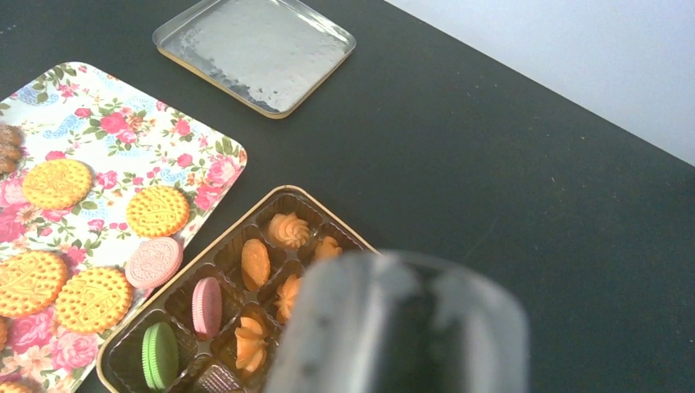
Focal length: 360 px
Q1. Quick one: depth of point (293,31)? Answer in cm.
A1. It's about 45.9 centimeters away.

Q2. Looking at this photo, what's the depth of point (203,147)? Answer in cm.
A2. Depth: 35.1 centimeters.

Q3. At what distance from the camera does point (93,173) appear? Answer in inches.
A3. It's 12.3 inches away.

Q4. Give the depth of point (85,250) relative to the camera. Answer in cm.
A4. It's roughly 28.2 centimeters from the lens.

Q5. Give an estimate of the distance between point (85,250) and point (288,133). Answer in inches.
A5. The distance is about 8.3 inches.

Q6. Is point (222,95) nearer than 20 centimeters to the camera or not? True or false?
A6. false

